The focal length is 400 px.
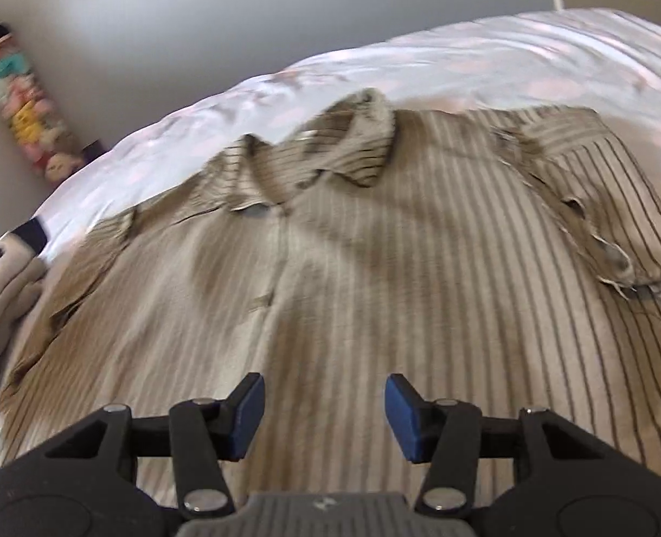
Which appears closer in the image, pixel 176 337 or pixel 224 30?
pixel 176 337

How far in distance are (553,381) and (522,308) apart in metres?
0.06

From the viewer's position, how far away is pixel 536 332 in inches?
8.64

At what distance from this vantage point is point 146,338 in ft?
1.10

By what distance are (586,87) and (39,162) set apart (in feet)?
7.33

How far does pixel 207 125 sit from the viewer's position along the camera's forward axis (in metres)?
0.77

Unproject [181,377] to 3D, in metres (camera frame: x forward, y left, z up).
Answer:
(0.291, 0.116, -0.084)

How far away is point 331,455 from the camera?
0.692ft

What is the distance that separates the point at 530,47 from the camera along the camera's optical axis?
1.831 ft

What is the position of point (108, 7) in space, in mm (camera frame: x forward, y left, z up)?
(1360, 1007, 1209)

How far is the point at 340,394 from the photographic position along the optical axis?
23.8cm

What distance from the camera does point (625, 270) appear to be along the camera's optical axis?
0.21m

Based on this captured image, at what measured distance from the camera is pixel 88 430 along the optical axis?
72mm

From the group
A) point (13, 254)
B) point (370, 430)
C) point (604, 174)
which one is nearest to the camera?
point (370, 430)

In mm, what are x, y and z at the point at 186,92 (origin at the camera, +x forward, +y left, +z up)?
(1681, 667, 827)

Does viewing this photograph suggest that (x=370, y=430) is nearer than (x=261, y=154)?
Yes

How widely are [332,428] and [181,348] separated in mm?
153

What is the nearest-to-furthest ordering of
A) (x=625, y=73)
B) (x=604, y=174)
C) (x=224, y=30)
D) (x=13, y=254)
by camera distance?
(x=604, y=174), (x=625, y=73), (x=13, y=254), (x=224, y=30)

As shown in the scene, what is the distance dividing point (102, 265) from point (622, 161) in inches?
23.08

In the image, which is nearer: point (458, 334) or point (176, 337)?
point (458, 334)

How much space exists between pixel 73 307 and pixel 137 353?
16.6cm

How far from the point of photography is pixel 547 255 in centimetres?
24.5

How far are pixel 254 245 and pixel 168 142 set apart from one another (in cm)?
56.9
